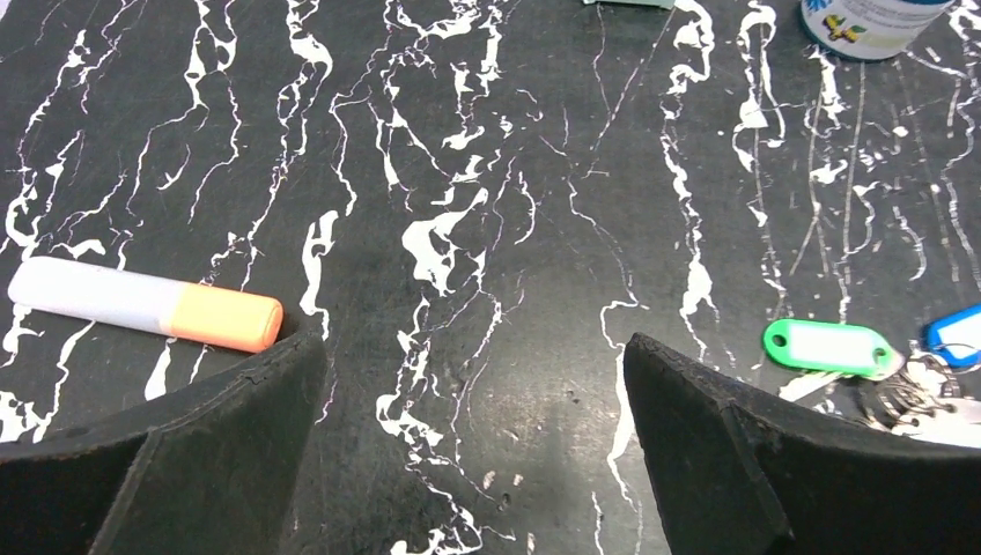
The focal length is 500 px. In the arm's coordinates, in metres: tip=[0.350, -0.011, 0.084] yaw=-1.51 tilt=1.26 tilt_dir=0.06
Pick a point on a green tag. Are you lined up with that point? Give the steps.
Green tag: pixel (827, 346)
Spot straight below the gripper: (470, 385)
Error right in the image ≈ 0.154 m
Error up in the image ≈ 0.016 m
Image right, in the arm's axes = (cos(yaw), sin(yaw)) = (cos(-1.51), sin(-1.51)) = (0.061, -0.998)
Image up, in the arm's axes = (-sin(yaw), cos(yaw)) = (0.998, 0.061)
Move = error right * image right + error up * image up = 0.154 * (0.061, -0.998) + 0.016 * (0.998, 0.061) = (0.025, -0.153) m
New position = tip + move = (0.350, -0.011) + (0.025, -0.153) = (0.375, -0.164) m
Length of the move = sqrt(0.025^2 + (-0.153)^2) = 0.155 m
Lined up (within 0.02 m)? 0.155 >= 0.02, so no
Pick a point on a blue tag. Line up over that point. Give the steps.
Blue tag: pixel (958, 337)
Spot straight below the gripper: (470, 385)
Error right in the image ≈ 0.220 m
Error up in the image ≈ 0.023 m
Image right, in the arm's axes = (cos(yaw), sin(yaw)) = (cos(-1.51), sin(-1.51)) = (0.061, -0.998)
Image up, in the arm's axes = (-sin(yaw), cos(yaw)) = (0.998, 0.061)
Move = error right * image right + error up * image up = 0.220 * (0.061, -0.998) + 0.023 * (0.998, 0.061) = (0.036, -0.218) m
New position = tip + move = (0.350, -0.011) + (0.036, -0.218) = (0.386, -0.229) m
Length of the move = sqrt(0.036^2 + (-0.218)^2) = 0.221 m
Lined up before the move (within 0.02 m)? 0.221 >= 0.02, so no
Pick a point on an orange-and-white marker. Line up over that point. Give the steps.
Orange-and-white marker: pixel (144, 305)
Spot straight below the gripper: (470, 385)
Error right in the image ≈ -0.138 m
Error up in the image ≈ 0.028 m
Image right, in the arm's axes = (cos(yaw), sin(yaw)) = (cos(-1.51), sin(-1.51)) = (0.061, -0.998)
Image up, in the arm's axes = (-sin(yaw), cos(yaw)) = (0.998, 0.061)
Move = error right * image right + error up * image up = -0.138 * (0.061, -0.998) + 0.028 * (0.998, 0.061) = (0.020, 0.139) m
New position = tip + move = (0.350, -0.011) + (0.020, 0.139) = (0.370, 0.128) m
Length of the move = sqrt(0.020^2 + 0.139^2) = 0.140 m
Lined up before the move (within 0.02 m)? 0.140 >= 0.02, so no
